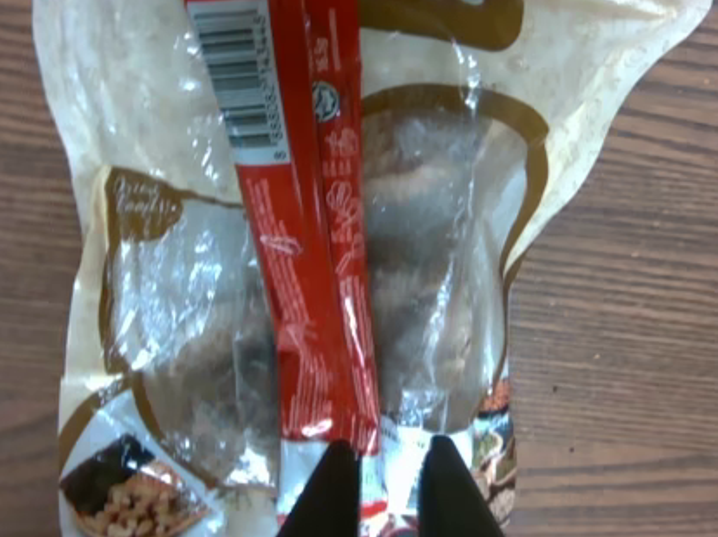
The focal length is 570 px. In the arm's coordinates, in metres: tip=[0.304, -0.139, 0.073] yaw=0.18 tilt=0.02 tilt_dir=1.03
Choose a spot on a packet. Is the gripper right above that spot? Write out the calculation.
Packet: pixel (510, 42)
Spot straight below the gripper: (377, 321)
Gap right in the image ~ 0.027 m
Gap up in the image ~ 0.064 m
Image right, in the arm's axes = (cos(yaw), sin(yaw)) = (cos(0.18), sin(0.18)) = (0.984, 0.179)
Image up, in the arm's axes = (-sin(yaw), cos(yaw)) = (-0.179, 0.984)
Move = gap right * image right + gap up * image up = 0.027 * (0.984, 0.179) + 0.064 * (-0.179, 0.984) = (0.015, 0.068) m
New position = tip + move = (0.304, -0.139) + (0.015, 0.068) = (0.319, -0.071) m
Length of the move = sqrt(0.015**2 + 0.068**2) = 0.070 m
Lined up (within 0.02 m)? 0.070 >= 0.02, so no
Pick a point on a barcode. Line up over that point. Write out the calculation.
Barcode: pixel (229, 19)
Spot straight below the gripper: (377, 321)
Gap right in the image ~ -0.030 m
Gap up in the image ~ 0.069 m
Image right, in the arm's axes = (cos(yaw), sin(yaw)) = (cos(0.18), sin(0.18)) = (0.984, 0.179)
Image up, in the arm's axes = (-sin(yaw), cos(yaw)) = (-0.179, 0.984)
Move = gap right * image right + gap up * image up = -0.030 * (0.984, 0.179) + 0.069 * (-0.179, 0.984) = (-0.042, 0.063) m
New position = tip + move = (0.304, -0.139) + (-0.042, 0.063) = (0.262, -0.076) m
Length of the move = sqrt((-0.042)**2 + 0.063**2) = 0.076 m
Already lined up (within 0.02 m)? 0.076 >= 0.02, so no
